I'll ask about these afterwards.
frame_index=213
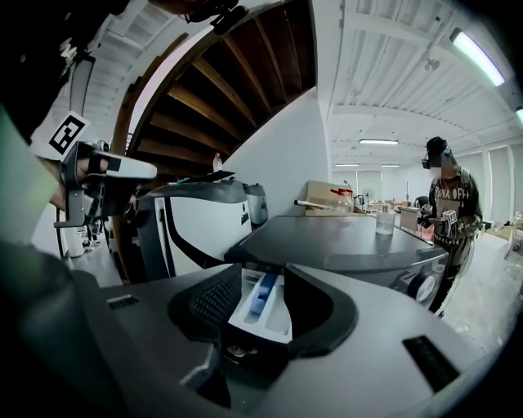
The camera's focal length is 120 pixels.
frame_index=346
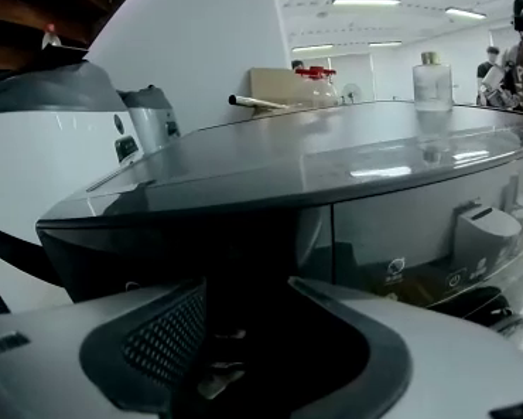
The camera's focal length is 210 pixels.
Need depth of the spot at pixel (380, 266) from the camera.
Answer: 10.7 cm
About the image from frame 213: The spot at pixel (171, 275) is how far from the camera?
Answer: 49.2 cm
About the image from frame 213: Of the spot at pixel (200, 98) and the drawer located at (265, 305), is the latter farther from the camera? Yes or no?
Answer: no
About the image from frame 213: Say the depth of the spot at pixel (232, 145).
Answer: 169.7 cm
